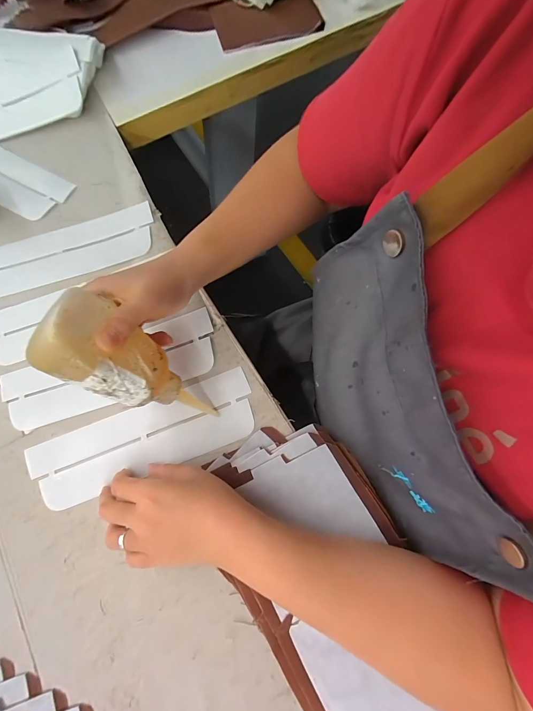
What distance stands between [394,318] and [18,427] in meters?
0.344

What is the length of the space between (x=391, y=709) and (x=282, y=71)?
2.445 feet

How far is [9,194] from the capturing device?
380 millimetres

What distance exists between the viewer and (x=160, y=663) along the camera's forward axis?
0.216 metres

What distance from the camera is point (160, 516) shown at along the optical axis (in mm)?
207

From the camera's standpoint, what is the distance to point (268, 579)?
7.86 inches

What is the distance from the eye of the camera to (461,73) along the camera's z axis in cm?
18.3

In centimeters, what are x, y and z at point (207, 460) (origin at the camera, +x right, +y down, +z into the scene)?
(-6.0, 10.6, 28.3)

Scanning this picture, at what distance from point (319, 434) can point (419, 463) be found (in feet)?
0.368

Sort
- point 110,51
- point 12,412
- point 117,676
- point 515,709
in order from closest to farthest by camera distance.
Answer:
point 515,709
point 117,676
point 12,412
point 110,51

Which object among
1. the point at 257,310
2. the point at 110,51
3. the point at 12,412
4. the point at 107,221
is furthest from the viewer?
the point at 257,310

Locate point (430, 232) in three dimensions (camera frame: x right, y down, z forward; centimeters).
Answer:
(8.4, -6.1, 19.3)

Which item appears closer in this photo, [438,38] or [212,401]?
[438,38]

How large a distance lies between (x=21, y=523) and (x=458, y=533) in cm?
35.3

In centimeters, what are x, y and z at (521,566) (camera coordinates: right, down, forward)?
(12.2, 10.7, 15.9)

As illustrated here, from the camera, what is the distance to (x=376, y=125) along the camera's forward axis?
0.764 ft

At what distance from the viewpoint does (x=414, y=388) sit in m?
0.179

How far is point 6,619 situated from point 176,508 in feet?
0.650

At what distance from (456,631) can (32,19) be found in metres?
0.823

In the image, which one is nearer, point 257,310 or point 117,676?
point 117,676

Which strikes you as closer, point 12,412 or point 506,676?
point 506,676

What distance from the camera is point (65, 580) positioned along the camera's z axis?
0.758ft

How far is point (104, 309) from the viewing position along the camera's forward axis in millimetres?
222
